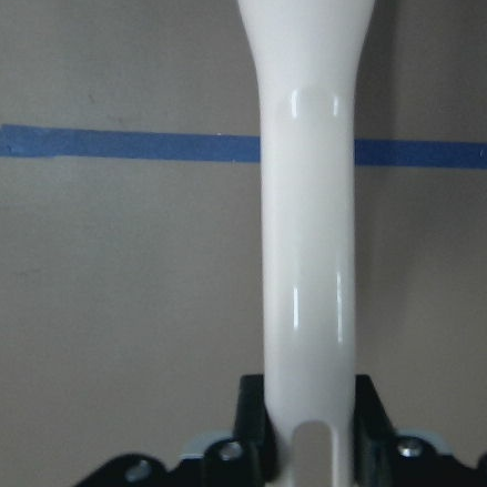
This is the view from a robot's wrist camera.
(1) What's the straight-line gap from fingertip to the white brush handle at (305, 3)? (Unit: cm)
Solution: 11.7
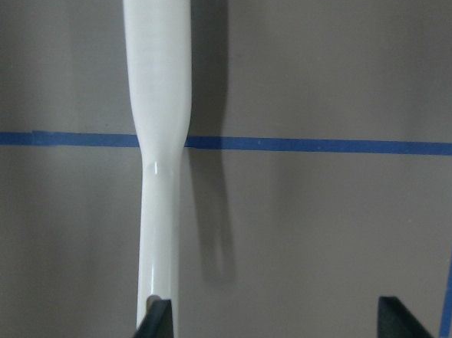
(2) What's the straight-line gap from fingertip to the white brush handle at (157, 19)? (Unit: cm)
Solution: 16.8
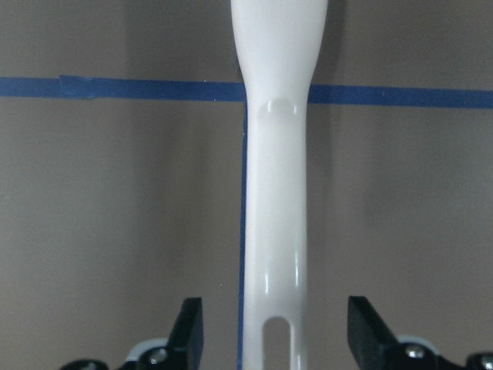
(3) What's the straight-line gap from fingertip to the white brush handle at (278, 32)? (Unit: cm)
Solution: 12.1
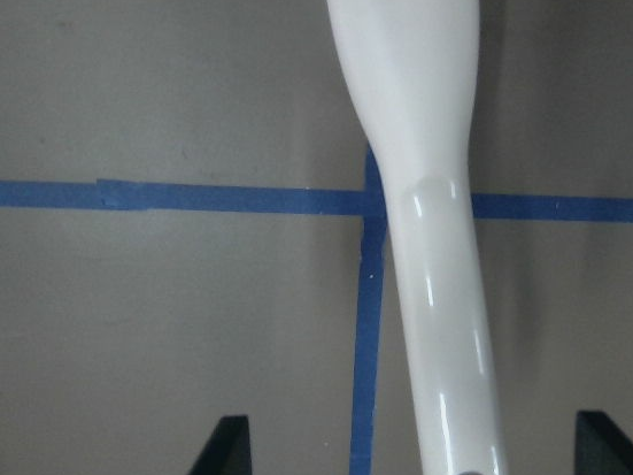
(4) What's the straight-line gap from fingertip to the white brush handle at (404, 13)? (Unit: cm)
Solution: 11.6
